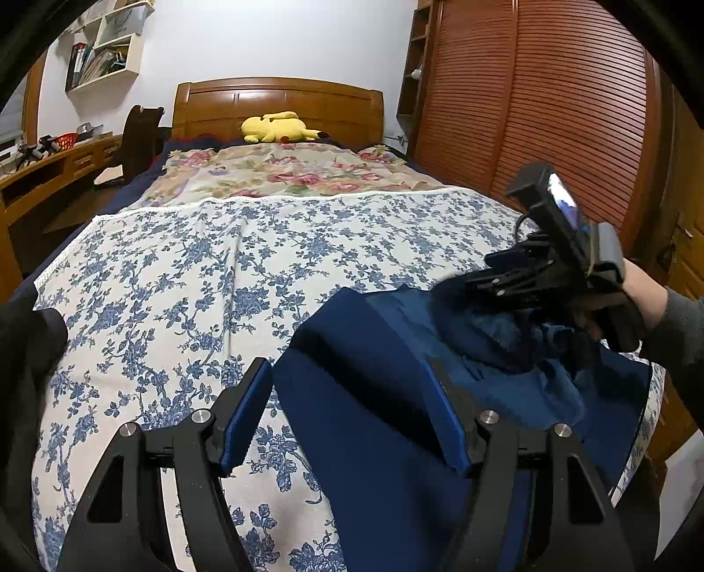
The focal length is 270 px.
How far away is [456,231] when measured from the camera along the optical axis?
60.9cm

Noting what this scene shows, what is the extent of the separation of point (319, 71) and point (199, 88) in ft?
2.560

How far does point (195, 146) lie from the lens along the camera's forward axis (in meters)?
1.138

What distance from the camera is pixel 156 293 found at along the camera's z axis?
29.0 cm

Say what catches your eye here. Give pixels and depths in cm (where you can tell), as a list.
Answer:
- yellow plush toy (277, 129): 127.7 cm
- navy jacket (378, 395)
- desk (49, 171)
- rose-patterned quilt (281, 171)
- wooden headboard (277, 101): 131.6 cm
- slatted wooden wardrobe (549, 109)

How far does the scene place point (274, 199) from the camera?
2.082 ft

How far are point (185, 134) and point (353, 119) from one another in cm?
109.2

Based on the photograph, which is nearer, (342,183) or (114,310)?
(114,310)

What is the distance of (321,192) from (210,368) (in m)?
0.656

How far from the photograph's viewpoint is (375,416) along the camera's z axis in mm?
184

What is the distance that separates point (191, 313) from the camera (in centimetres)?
27.1

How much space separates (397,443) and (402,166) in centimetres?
141.6

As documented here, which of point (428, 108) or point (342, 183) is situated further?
point (428, 108)

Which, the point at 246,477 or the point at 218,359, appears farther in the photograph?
the point at 218,359

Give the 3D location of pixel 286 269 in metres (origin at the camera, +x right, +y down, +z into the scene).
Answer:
(-0.083, -0.036, 0.379)

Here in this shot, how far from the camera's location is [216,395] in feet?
0.655

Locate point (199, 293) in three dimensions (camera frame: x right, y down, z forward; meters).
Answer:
(-0.180, -0.003, 0.302)

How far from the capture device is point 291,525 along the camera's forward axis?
0.120 metres
